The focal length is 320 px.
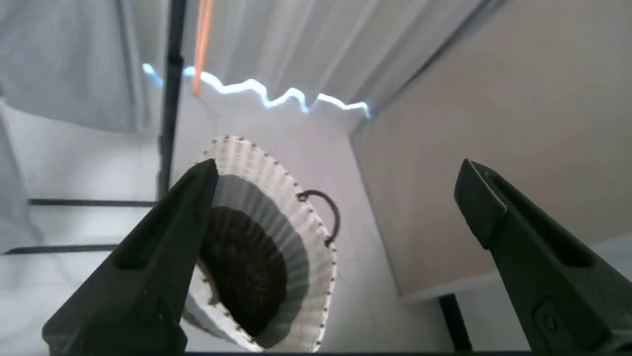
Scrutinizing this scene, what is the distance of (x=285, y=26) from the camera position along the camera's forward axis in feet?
3.91

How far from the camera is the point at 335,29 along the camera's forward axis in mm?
1230

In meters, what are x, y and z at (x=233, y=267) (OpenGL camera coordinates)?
(-0.272, -0.306, -1.086)

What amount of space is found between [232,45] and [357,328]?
1.17 m

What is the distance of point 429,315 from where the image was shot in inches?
53.39

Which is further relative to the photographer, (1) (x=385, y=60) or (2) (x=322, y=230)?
(1) (x=385, y=60)

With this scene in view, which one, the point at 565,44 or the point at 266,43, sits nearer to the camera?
the point at 565,44

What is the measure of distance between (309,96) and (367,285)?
898 mm

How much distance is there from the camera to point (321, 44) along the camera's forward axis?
4.234 feet

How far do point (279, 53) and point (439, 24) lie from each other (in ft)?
2.22

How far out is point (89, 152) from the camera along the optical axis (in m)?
1.06

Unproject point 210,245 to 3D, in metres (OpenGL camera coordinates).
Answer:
(-0.347, -0.231, -1.078)

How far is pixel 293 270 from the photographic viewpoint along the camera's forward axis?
95.4 centimetres

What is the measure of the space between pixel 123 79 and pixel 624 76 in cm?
117.9

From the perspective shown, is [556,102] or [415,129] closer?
[556,102]

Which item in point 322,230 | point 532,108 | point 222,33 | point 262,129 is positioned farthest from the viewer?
point 262,129

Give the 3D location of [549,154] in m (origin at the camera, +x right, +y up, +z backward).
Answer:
(0.673, 0.064, -0.898)

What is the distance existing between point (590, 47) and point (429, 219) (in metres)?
0.70

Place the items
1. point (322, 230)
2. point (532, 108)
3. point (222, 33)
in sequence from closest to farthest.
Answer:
point (322, 230) → point (532, 108) → point (222, 33)

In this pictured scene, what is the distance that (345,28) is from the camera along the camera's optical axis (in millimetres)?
1225

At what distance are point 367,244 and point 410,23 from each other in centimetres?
93.2

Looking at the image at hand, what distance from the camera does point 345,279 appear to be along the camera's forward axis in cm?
126.4

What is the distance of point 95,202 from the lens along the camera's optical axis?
3.284 feet
